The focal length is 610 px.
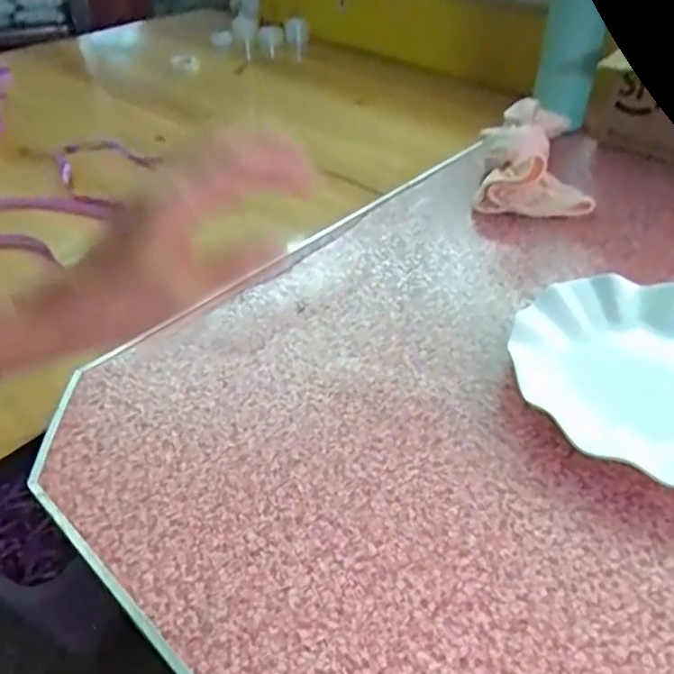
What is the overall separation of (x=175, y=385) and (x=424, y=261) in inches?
9.26

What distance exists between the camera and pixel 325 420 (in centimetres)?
39.5

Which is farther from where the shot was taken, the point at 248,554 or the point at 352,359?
the point at 352,359

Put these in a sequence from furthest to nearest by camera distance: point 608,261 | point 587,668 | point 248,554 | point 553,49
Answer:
point 553,49 → point 608,261 → point 248,554 → point 587,668

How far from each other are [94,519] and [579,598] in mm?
264

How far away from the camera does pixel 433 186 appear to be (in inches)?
24.16

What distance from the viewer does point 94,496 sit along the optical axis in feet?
1.165

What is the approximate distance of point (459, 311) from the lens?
1.557 feet

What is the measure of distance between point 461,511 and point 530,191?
34.4cm

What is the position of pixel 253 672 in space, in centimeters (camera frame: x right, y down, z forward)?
(-3.9, 15.5, 28.1)

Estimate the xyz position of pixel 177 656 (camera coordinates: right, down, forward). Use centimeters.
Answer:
(-7.6, 15.1, 28.8)

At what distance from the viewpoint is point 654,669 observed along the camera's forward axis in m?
0.280

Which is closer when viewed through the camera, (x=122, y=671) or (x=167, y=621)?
(x=167, y=621)

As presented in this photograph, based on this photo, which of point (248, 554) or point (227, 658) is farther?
point (248, 554)

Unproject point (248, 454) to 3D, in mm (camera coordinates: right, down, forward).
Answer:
(-55, 72, 374)

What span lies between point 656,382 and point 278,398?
0.251m

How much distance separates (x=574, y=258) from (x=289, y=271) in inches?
9.66

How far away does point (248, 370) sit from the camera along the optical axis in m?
0.426

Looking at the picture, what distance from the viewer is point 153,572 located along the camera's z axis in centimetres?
32.0

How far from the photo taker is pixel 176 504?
35.1cm

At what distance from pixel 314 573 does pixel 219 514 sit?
66 millimetres

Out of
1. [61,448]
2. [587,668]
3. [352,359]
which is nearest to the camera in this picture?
[587,668]

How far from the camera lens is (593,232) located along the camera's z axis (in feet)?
1.786
